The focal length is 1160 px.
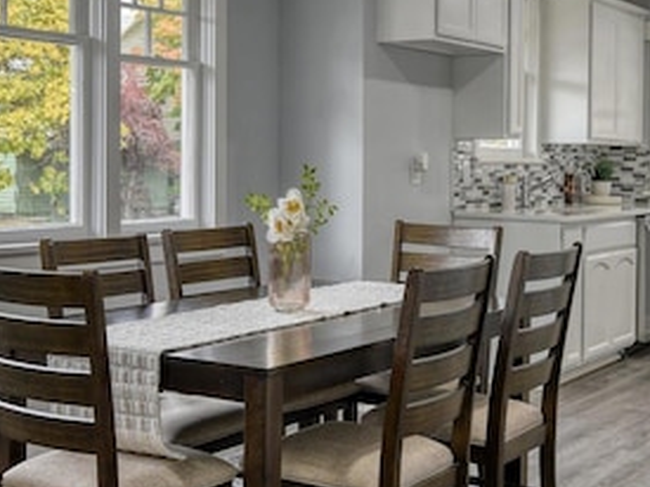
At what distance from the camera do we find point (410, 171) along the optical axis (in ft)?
19.1

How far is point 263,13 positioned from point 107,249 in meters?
2.33

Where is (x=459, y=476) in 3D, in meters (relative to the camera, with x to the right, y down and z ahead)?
(0.34, 0.58, 2.96)

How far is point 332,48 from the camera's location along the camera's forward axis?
5.50 meters

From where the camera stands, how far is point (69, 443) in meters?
2.49

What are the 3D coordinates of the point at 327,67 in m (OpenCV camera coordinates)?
(0.01, -0.85, 5.52)

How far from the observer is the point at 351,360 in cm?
281

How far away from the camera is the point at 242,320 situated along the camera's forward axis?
3.18 m

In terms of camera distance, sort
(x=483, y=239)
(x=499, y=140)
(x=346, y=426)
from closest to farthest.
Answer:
(x=346, y=426) → (x=483, y=239) → (x=499, y=140)

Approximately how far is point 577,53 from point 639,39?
989 mm

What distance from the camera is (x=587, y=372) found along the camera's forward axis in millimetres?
6505

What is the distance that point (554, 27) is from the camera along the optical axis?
6952 millimetres

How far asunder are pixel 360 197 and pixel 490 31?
3.94 ft

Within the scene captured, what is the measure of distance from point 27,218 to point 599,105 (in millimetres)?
3881

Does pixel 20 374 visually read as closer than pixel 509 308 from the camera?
Yes

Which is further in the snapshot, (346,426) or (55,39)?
(55,39)

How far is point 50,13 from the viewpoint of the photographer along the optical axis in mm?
4491

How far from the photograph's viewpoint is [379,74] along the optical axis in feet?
18.3

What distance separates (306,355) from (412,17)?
3102 mm

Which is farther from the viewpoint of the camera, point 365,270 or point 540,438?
point 365,270

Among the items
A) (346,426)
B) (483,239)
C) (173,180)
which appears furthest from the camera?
(173,180)

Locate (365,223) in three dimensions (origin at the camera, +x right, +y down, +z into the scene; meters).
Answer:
(0.19, -0.10, 5.47)

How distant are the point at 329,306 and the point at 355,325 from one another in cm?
31
